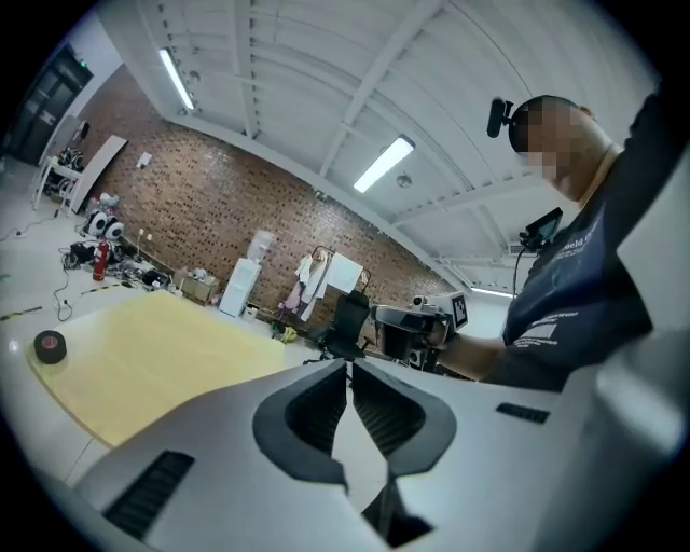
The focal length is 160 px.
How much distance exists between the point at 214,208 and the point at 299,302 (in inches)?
83.69

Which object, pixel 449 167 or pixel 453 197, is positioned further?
pixel 453 197

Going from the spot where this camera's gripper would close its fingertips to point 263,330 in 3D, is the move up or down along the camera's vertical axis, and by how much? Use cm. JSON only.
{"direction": "down", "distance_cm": 74.5}

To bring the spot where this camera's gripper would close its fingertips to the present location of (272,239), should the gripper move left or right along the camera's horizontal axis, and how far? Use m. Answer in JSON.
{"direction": "left", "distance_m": 1.202}

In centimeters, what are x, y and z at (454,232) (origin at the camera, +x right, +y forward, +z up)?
(202.1, 274.9, 88.2)

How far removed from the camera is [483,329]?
3615mm

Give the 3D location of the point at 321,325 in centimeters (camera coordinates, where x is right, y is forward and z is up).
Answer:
(-50.1, 292.4, -86.8)

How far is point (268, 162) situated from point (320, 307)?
2.780 m

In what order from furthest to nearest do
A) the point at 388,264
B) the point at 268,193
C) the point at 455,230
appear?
1. the point at 388,264
2. the point at 455,230
3. the point at 268,193

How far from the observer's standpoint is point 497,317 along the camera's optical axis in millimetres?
3390

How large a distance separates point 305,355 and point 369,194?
3027 millimetres

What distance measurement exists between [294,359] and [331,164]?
10.250ft

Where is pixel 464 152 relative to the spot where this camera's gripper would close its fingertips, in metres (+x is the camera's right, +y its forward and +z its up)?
(1.252, 1.184, 1.433)

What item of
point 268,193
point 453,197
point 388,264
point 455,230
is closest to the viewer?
point 453,197

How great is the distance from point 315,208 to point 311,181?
507 mm

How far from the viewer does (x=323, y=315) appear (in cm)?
293.3

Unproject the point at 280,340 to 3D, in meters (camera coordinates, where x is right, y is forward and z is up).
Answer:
(-0.992, 2.191, -0.905)

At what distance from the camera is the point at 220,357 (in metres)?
0.395

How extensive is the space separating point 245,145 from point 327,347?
3.563 m

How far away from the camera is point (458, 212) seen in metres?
2.236

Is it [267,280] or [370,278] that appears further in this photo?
[370,278]

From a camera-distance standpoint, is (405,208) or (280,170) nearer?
(280,170)

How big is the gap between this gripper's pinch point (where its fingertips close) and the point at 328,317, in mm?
2958

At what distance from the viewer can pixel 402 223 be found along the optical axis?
10.138 ft

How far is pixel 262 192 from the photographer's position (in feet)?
7.760

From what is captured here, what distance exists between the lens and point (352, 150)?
2016 millimetres

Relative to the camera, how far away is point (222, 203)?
2150 mm
